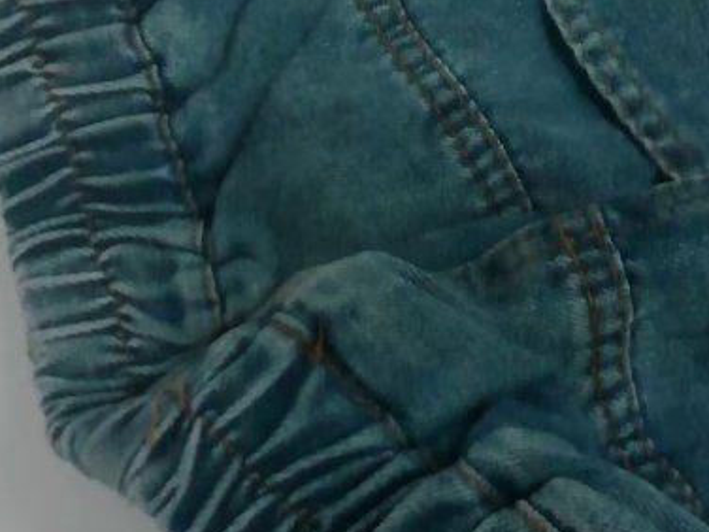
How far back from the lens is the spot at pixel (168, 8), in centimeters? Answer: Roughly 27.6 centimeters
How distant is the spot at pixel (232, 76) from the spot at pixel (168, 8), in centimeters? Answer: Roughly 2.4 centimeters
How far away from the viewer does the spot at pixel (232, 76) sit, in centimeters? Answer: Roughly 27.2 centimeters
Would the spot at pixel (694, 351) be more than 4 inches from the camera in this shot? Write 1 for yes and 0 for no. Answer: 1
